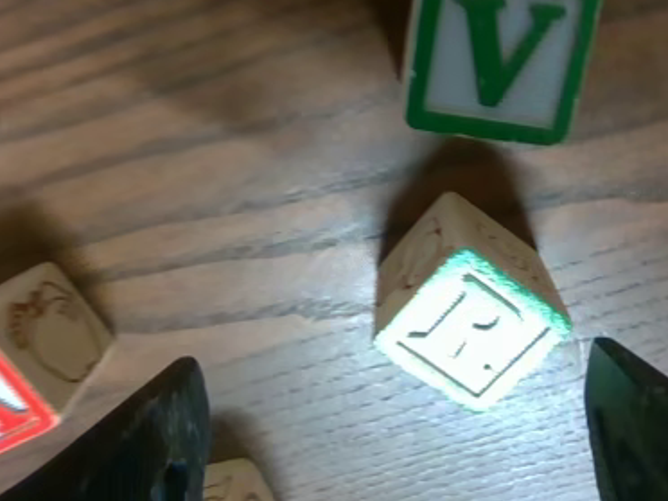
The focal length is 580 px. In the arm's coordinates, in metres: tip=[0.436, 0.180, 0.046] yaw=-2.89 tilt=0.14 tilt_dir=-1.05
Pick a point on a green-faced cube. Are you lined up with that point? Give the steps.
Green-faced cube: at (473, 320)
Where the gripper would land: (386, 329)
Offset right in the picture ≈ 0.017 m
Offset up in the picture ≈ 0.003 m
Picture right, in the arm's axes = (cos(yaw), sin(yaw)) = (cos(-2.89), sin(-2.89)) = (-0.969, -0.249)
Picture up, in the arm's axes = (-sin(yaw), cos(yaw)) = (0.249, -0.969)
Move = offset right × picture right + offset up × picture up = 0.017 × (-0.969, -0.249) + 0.003 × (0.249, -0.969) = (-0.016, -0.007) m
New position = tip + move = (0.436, 0.180) + (-0.016, -0.007) = (0.420, 0.173) m
Length of the move = √((-0.016)² + (-0.007)²) = 0.017 m
Lined up (within 0.02 m)? 0.017 < 0.02, so yes
